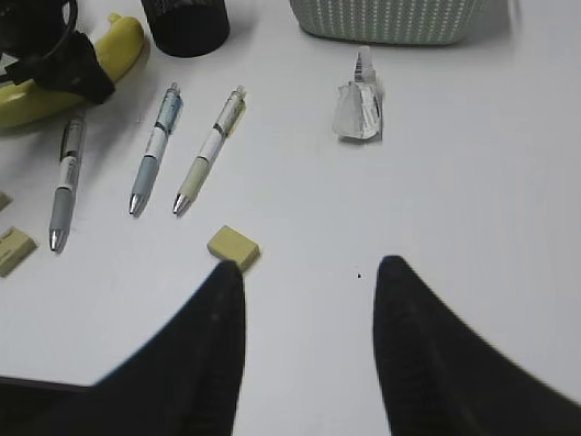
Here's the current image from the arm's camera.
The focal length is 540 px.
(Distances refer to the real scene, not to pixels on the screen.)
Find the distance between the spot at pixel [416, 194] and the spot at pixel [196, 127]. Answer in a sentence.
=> That's roughly 199 millimeters.
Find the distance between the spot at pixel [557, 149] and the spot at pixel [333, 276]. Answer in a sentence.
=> That's roughly 215 millimeters.
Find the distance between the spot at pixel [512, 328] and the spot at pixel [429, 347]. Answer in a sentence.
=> That's roughly 293 millimeters.
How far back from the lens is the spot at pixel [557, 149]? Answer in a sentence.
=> The depth is 427 millimeters.
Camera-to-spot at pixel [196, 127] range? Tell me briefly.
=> Roughly 471 millimeters.
